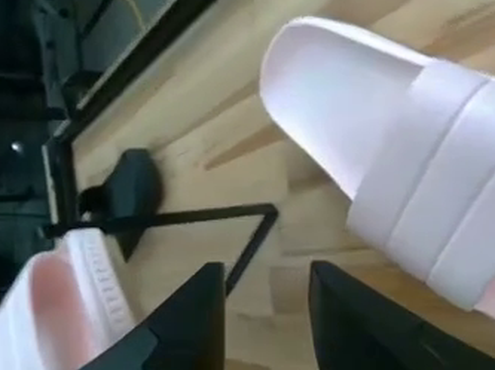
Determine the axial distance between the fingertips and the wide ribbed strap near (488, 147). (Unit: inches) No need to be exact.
3 inches.
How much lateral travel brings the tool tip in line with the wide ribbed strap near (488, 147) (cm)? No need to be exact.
Right by 9 centimeters.
